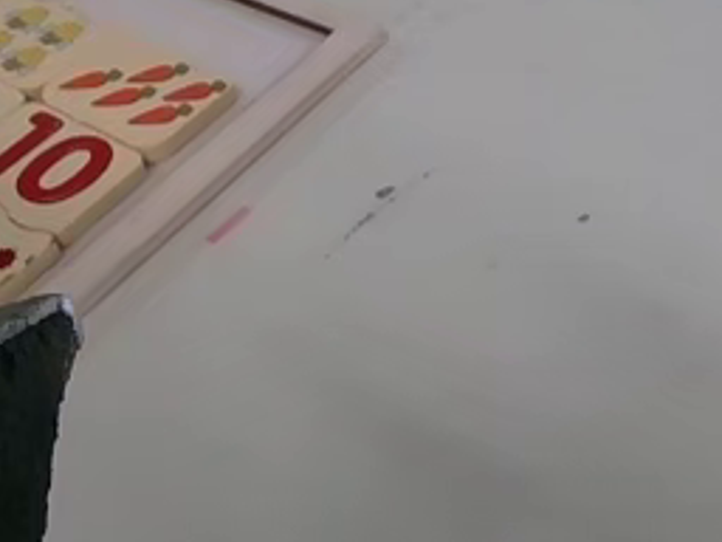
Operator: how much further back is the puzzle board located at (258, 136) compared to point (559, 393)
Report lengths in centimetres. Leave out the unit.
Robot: 4.7
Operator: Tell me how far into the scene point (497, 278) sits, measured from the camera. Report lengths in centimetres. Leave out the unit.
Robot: 20.0
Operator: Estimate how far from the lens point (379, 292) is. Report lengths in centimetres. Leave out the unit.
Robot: 20.0
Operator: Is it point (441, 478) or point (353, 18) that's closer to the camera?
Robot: point (441, 478)
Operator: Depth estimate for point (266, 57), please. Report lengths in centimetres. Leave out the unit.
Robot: 24.8
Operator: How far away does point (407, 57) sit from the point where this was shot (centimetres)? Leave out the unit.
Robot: 24.6
